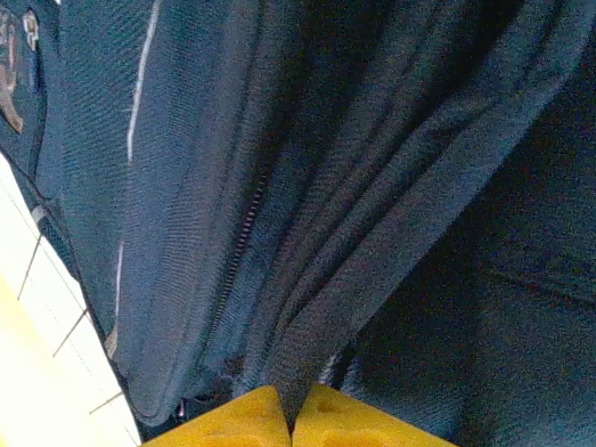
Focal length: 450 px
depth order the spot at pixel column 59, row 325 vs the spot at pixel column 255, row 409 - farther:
The spot at pixel column 59, row 325
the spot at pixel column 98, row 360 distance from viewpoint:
533 mm
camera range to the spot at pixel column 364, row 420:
73 mm
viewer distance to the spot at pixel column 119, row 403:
540 mm
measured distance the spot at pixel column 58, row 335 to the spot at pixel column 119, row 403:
137 mm
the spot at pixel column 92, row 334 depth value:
513 mm
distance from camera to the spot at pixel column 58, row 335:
593 mm
